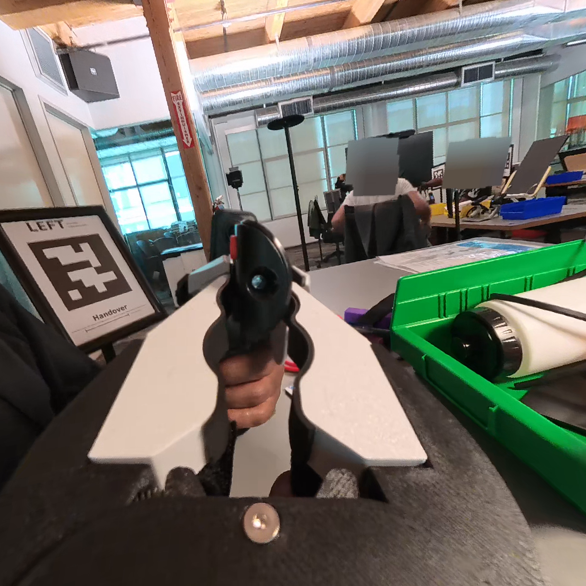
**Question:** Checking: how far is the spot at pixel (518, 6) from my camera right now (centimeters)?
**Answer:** Somewhere near 447.4 centimeters.

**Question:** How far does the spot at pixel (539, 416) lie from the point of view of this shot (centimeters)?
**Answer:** About 19.4 centimeters from the camera.

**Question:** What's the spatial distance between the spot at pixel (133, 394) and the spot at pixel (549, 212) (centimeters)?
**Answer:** Straight line: 289.4 centimeters.

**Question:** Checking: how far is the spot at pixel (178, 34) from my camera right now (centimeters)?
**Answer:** Roughly 349.5 centimeters from the viewpoint.

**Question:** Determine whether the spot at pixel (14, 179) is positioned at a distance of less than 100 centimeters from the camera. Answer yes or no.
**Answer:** no

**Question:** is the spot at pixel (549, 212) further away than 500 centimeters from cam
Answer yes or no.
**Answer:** no

